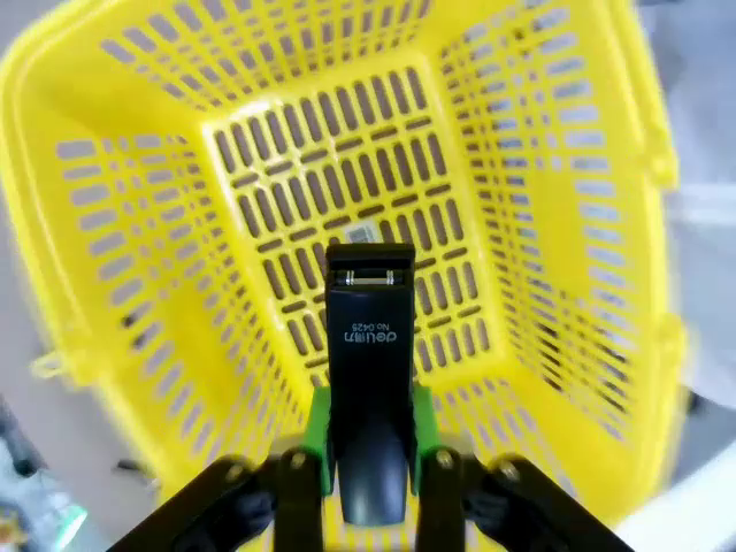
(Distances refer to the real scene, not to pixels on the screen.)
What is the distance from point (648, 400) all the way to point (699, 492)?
682 mm

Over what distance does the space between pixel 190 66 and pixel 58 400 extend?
0.37m

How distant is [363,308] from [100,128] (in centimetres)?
16.9

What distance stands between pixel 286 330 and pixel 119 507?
33.9 cm

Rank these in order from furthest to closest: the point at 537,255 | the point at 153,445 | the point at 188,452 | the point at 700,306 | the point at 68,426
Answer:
the point at 68,426 → the point at 700,306 → the point at 537,255 → the point at 188,452 → the point at 153,445

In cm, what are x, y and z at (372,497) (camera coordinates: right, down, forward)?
(0.1, 7.4, 13.5)

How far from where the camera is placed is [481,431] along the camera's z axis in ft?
1.00

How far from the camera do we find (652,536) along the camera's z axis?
1.816 feet

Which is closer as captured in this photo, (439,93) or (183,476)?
(183,476)

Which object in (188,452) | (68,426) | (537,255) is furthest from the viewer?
(68,426)

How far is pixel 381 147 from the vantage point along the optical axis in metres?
0.30

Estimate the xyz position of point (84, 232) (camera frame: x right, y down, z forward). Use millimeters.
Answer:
(-122, -23, 150)

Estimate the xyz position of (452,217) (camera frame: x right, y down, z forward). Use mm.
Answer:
(66, -54, 324)

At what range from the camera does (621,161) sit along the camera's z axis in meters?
0.15

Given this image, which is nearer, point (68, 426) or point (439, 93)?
point (439, 93)

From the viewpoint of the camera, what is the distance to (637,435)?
0.644 feet

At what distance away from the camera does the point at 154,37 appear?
14.6 centimetres

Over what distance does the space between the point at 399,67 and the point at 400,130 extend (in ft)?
0.16

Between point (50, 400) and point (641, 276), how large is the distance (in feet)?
1.71

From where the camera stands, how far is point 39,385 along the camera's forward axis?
34.0cm

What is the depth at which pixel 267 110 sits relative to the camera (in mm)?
288

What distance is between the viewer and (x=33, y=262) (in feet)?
0.41
